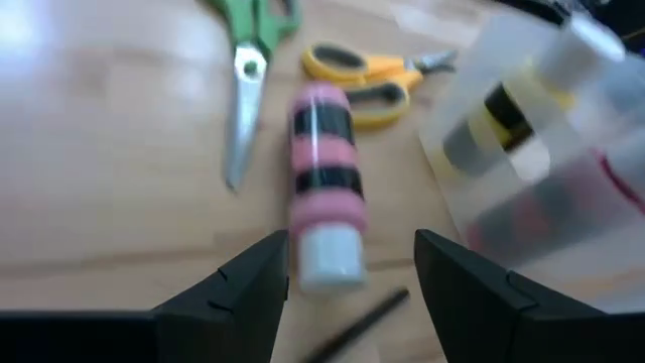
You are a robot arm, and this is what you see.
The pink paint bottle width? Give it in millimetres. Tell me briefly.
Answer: The pink paint bottle: about 28 millimetres.
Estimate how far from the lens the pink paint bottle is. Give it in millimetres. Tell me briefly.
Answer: 124 millimetres.
